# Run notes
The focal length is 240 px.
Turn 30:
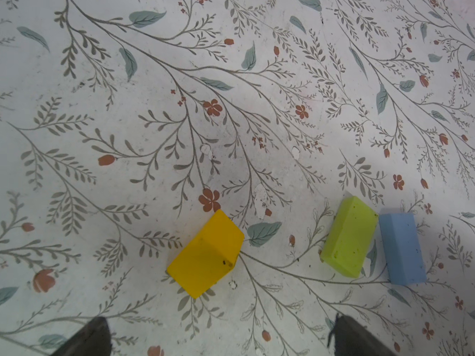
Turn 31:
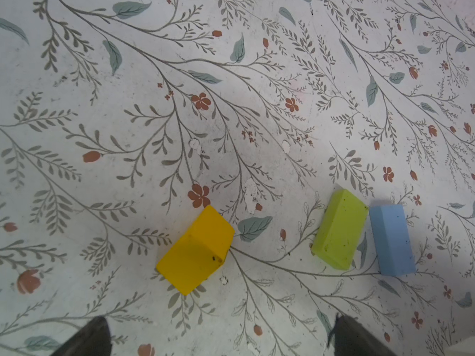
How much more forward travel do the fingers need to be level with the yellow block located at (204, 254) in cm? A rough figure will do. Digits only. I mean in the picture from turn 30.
6
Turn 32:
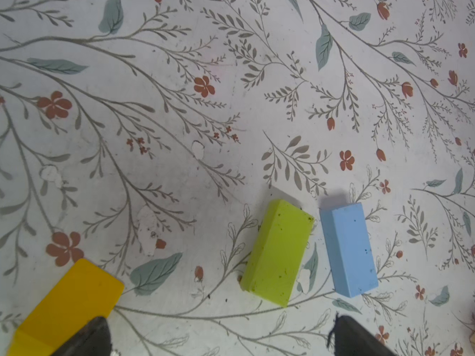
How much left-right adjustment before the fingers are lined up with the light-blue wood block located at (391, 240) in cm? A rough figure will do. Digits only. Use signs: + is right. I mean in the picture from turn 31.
+16
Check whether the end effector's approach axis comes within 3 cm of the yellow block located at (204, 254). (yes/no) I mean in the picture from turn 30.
yes
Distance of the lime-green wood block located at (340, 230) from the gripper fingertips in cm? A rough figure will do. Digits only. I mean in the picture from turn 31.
15
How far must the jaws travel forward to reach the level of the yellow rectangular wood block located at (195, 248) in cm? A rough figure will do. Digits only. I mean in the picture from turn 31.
6
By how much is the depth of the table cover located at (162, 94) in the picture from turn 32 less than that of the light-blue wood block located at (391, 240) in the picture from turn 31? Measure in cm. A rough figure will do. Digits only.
6
